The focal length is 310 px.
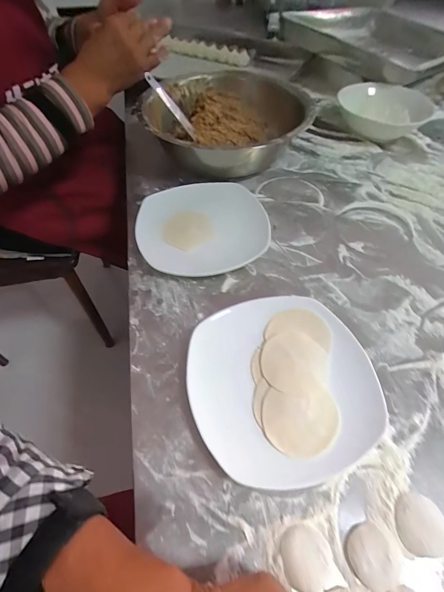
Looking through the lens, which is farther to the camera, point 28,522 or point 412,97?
point 412,97

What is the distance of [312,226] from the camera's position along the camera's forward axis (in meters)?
0.454

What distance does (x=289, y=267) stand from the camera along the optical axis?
1.337 ft

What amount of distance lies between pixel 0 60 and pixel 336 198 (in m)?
0.591

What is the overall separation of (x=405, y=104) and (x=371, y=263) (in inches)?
19.24

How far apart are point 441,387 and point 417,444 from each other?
70 mm

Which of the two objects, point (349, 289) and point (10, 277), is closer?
point (349, 289)

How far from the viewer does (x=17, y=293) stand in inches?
41.53

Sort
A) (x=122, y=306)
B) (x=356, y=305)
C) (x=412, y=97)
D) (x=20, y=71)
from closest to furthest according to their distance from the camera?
(x=356, y=305) < (x=20, y=71) < (x=412, y=97) < (x=122, y=306)

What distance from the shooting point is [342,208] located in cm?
47.9

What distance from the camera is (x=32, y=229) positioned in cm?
56.4

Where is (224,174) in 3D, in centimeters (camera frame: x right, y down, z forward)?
(0.4, -20.2, 51.0)

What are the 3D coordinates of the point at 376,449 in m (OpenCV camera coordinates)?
(0.142, 0.141, 0.281)

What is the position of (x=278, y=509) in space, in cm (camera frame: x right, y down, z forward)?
(4.7, 17.9, 25.6)

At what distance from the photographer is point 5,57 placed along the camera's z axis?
1.618ft

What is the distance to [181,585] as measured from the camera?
186 mm

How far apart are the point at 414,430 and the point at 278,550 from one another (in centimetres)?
16.6

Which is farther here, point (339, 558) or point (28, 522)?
point (339, 558)

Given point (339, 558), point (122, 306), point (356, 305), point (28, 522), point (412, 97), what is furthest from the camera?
point (122, 306)

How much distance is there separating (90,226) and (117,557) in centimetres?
52.8

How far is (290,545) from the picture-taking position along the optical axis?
9.34 inches

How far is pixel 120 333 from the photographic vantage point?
3.762ft

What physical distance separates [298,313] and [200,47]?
898mm
